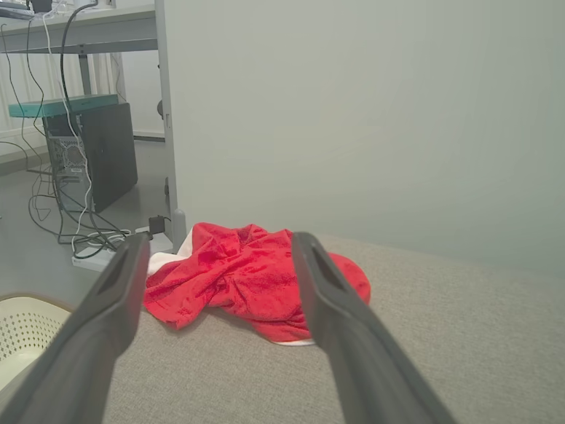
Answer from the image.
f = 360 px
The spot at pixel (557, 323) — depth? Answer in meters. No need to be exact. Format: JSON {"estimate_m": 0.35}
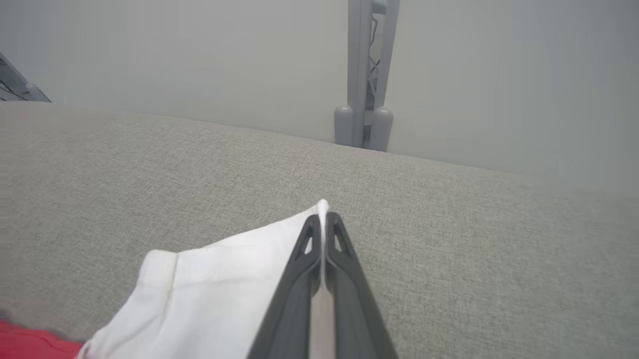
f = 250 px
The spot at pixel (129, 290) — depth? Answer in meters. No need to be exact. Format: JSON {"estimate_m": 0.14}
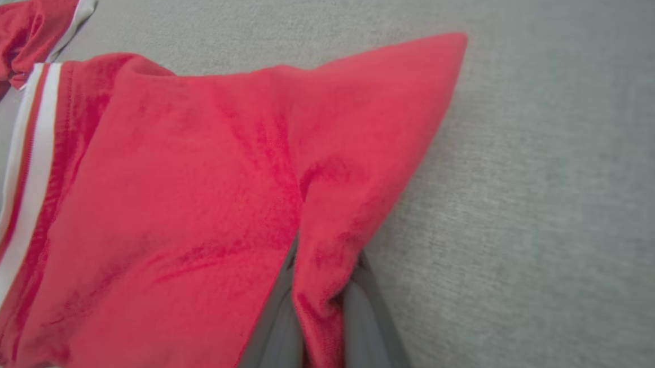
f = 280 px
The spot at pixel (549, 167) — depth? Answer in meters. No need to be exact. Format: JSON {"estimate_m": 0.09}
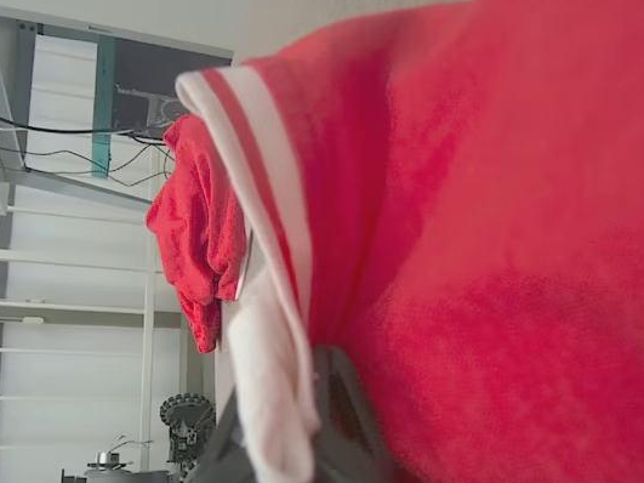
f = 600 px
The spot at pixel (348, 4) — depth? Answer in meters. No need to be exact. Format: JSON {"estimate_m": 0.22}
